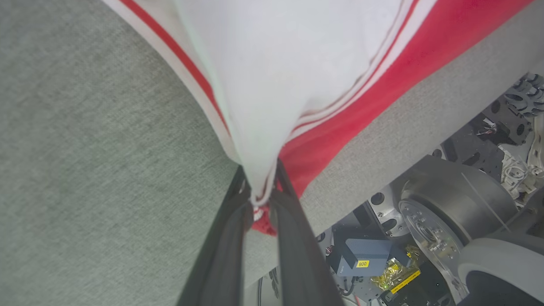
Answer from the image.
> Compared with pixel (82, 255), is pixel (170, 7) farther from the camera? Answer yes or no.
no
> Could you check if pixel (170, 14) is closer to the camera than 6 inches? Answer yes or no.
yes
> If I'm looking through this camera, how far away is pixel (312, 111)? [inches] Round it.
4 inches
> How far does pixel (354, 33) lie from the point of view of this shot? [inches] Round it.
4 inches
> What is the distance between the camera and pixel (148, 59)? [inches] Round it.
4 inches
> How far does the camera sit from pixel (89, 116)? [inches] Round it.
4 inches
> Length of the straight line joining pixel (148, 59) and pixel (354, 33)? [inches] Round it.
4 inches
